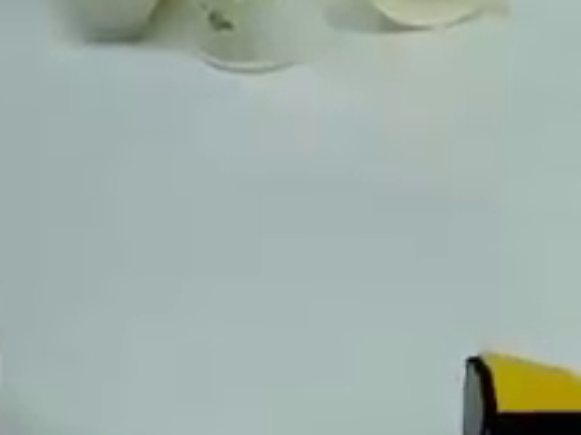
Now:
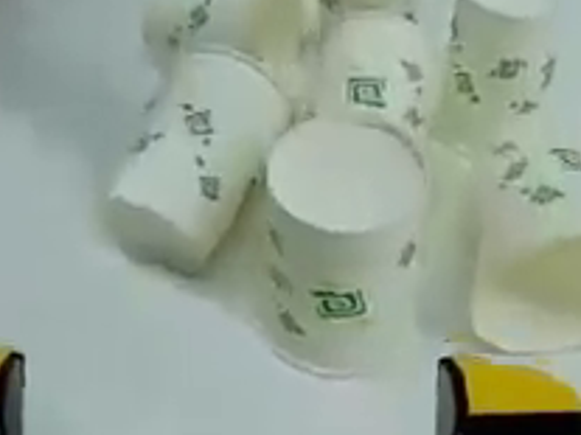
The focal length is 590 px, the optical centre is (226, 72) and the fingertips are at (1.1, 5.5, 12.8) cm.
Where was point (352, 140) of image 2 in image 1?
out of view
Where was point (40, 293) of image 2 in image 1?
[14, 89]
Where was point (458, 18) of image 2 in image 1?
out of view
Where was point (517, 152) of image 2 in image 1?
out of view
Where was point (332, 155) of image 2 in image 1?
out of view
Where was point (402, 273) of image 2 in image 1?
out of view
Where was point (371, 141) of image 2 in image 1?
out of view
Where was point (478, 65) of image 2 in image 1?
out of view
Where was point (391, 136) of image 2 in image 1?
out of view
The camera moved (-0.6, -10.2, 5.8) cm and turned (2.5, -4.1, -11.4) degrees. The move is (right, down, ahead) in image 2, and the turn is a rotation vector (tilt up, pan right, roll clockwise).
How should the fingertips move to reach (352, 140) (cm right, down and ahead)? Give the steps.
Match in image 1: out of view, so can't triangulate
Depth by eye ≈ 19.8 cm
Right of the camera = (x - centre x) × depth / focal length = (352 - 226) × 19.8 / 590 = 4.2 cm
Down from the camera = (y - centre y) × depth / focal length = (140 - 72) × 19.8 / 590 = 2.3 cm
From the fingertips = (right, down, depth) - fingertips = (4.2, 2.3, 19.8) - (1.1, 5.5, 12.8) = (3.1, -3.2, 7.0) cm
Is that point where the fingertips would close? no
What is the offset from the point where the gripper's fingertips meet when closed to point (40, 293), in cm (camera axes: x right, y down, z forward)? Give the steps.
Match in image 1: (14, 89)
Lens distortion: too large to triangulate
Depth by eye ≈ 25.4 cm
Right of the camera ≈ -8.7 cm
Down from the camera ≈ 10.4 cm
From the fingertips = (right, down, depth) - fingertips = (-8.7, 10.4, 25.4) - (1.1, 5.5, 12.8) = (-9.8, 4.9, 12.6) cm
Is that point where the fingertips would close? no
